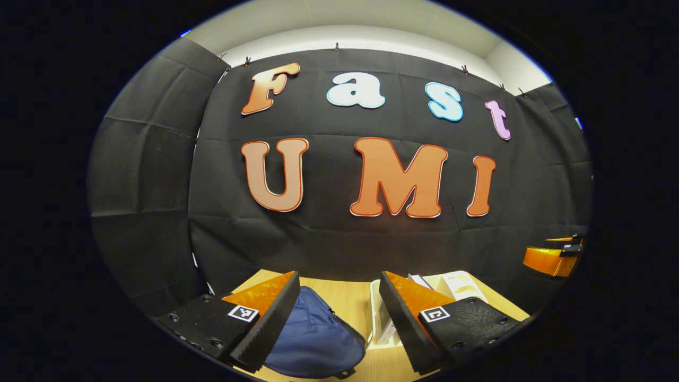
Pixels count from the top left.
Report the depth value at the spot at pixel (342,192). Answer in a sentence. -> The z-distance from the camera to the spot at pixel (342,192) is 64.1 centimeters.
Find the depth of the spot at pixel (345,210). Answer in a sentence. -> The estimated depth of the spot at pixel (345,210) from the camera is 64.8 centimeters.
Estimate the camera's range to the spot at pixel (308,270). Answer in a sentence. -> The distance from the camera to the spot at pixel (308,270) is 73.4 centimeters.
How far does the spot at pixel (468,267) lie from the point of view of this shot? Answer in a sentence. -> From where the picture was taken, the spot at pixel (468,267) is about 66.7 centimeters away.
